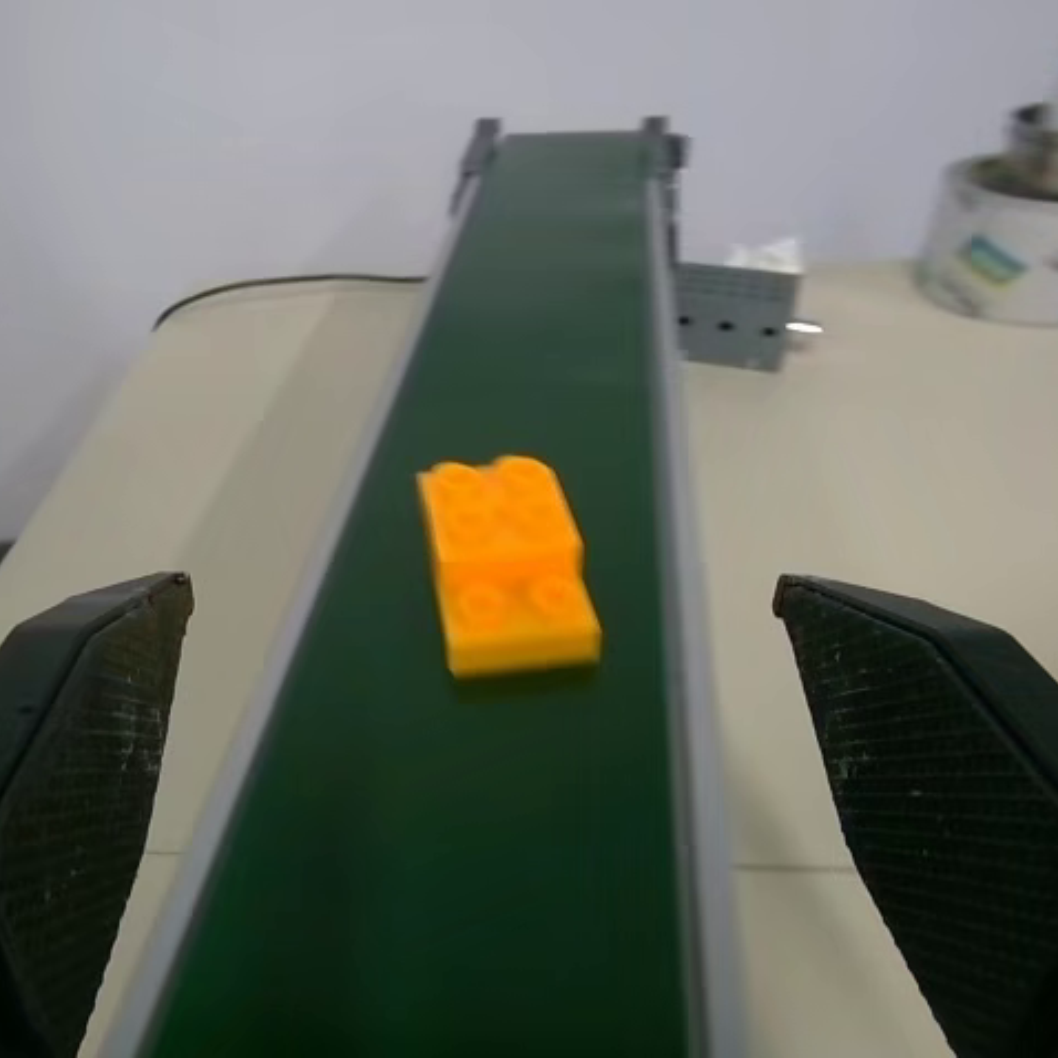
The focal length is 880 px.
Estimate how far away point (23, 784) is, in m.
0.061
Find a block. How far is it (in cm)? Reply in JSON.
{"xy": [510, 563], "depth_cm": 18.6}
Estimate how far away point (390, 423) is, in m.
0.260
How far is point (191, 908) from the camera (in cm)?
14.7
